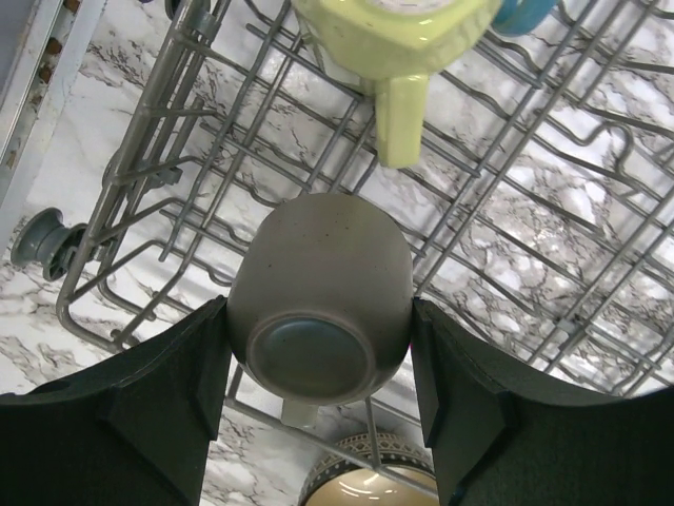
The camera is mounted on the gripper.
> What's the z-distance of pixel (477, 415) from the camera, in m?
0.074 metres
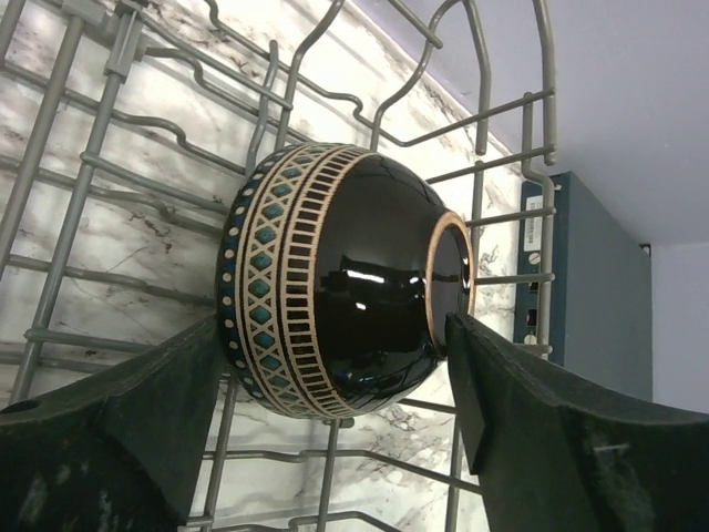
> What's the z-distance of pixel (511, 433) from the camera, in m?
0.092 metres
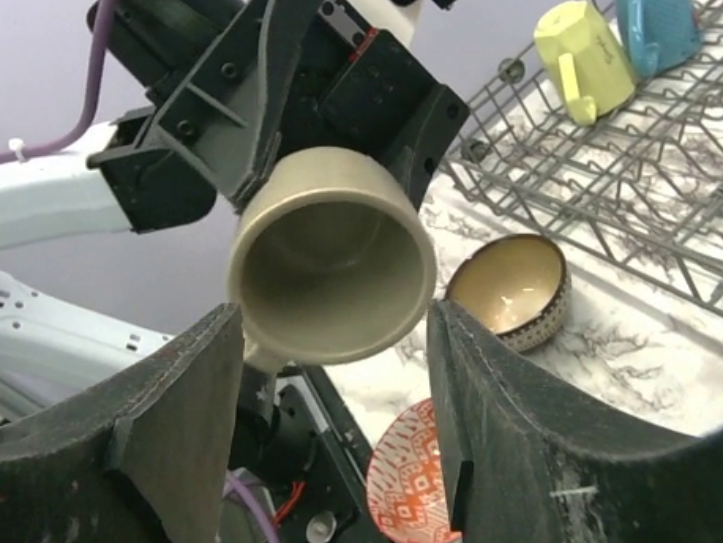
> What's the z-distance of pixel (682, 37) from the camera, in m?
0.641 metres
